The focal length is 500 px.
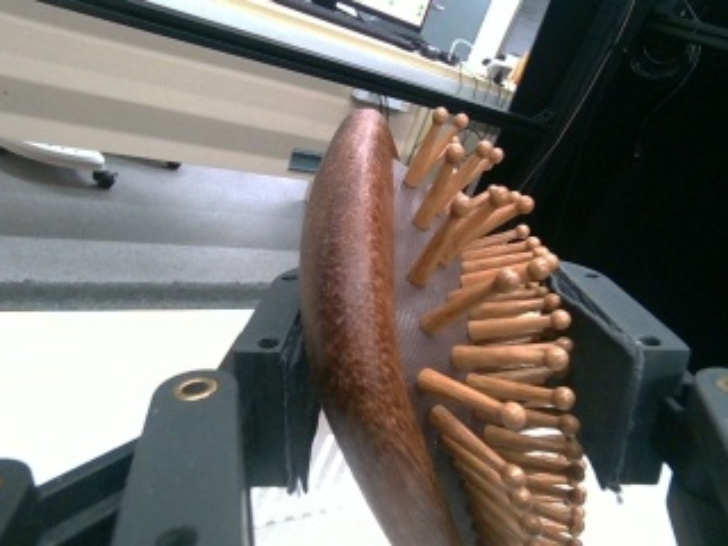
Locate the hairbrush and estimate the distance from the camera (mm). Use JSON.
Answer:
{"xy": [356, 331], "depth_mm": 73}

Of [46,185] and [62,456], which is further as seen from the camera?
[46,185]

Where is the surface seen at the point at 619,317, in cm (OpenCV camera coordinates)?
(4.5, 0.8, 8.4)

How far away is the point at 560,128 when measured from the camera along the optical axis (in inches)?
48.80

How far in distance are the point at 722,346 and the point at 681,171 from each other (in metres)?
0.436

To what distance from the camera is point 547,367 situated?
0.281ft

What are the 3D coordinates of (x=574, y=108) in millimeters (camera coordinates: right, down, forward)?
(529, -414, 1215)

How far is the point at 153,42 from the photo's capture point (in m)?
1.081

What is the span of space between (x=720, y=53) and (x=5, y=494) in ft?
4.770

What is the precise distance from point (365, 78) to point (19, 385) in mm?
883

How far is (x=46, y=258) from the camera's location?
1289mm

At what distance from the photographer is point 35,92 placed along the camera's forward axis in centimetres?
106.6

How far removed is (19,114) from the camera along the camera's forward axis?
3.546ft

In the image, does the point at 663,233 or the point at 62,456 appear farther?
the point at 663,233

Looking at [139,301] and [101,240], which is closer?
[139,301]

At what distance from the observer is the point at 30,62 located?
1029 millimetres

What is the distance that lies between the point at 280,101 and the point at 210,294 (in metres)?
0.553

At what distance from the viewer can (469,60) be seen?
1.592 metres
